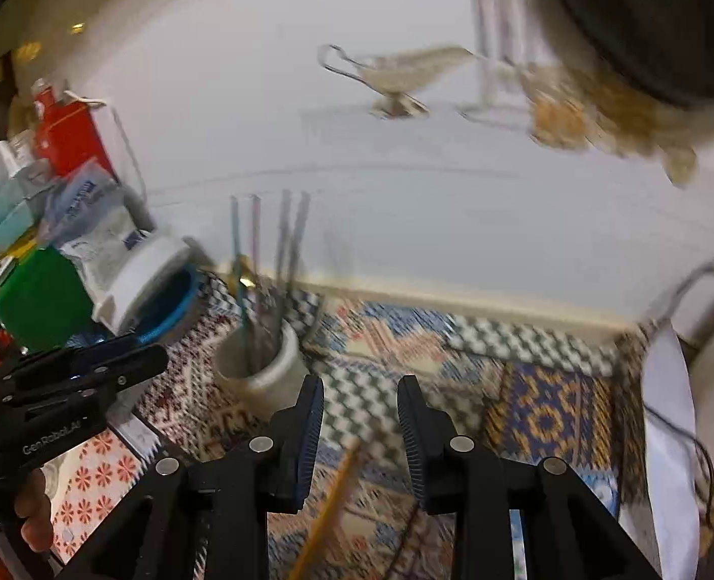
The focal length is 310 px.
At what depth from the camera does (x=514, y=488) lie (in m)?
0.06

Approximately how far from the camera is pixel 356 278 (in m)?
0.41

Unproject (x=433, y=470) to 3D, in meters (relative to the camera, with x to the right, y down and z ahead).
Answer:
(0.020, 0.046, 0.068)

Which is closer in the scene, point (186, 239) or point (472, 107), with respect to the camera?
point (472, 107)

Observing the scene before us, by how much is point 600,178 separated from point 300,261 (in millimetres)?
376

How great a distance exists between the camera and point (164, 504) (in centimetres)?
4.8

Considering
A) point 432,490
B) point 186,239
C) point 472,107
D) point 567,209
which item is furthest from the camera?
point 186,239

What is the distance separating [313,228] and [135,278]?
24.4 centimetres

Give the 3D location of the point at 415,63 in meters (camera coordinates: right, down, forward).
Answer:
(0.049, -0.191, 0.207)

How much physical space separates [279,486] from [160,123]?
461 millimetres

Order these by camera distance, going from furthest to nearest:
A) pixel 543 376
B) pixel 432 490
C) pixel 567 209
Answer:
pixel 543 376
pixel 567 209
pixel 432 490

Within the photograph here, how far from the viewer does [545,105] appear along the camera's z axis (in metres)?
0.19

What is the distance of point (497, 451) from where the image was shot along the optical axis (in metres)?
0.26

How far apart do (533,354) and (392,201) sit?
243mm

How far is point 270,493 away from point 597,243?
0.34 meters

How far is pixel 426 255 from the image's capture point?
34.6 centimetres

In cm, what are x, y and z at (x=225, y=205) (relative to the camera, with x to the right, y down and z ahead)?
(-18.3, -12.1, 39.8)

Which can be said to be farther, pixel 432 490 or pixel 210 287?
pixel 210 287

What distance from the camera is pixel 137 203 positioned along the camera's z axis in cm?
46.1

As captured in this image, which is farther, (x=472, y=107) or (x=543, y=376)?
(x=543, y=376)

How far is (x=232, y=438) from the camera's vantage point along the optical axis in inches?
12.23

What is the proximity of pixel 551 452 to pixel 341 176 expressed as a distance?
1.193 feet

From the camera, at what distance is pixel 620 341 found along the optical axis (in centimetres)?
27.6
